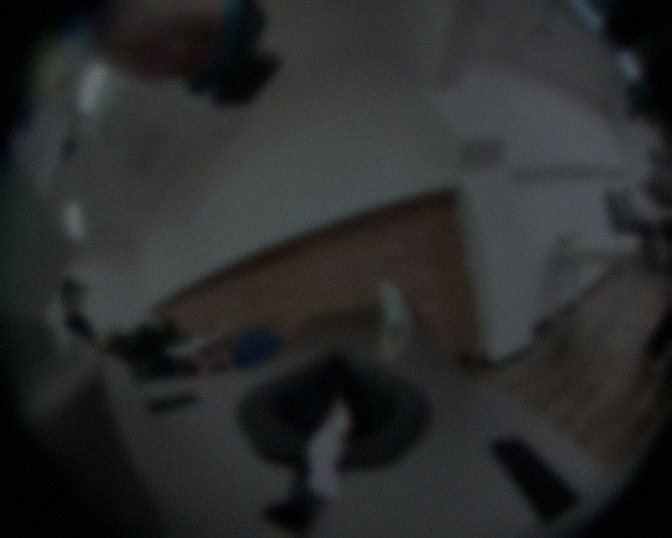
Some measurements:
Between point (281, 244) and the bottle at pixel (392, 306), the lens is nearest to the bottle at pixel (392, 306).
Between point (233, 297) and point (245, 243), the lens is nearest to point (245, 243).
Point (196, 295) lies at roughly 1.9 m from the camera.
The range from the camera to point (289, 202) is 1.2 m.
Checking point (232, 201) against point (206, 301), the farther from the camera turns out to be point (206, 301).
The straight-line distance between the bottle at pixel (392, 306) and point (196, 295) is 2.6 m.
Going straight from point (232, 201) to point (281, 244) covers 0.7 m.
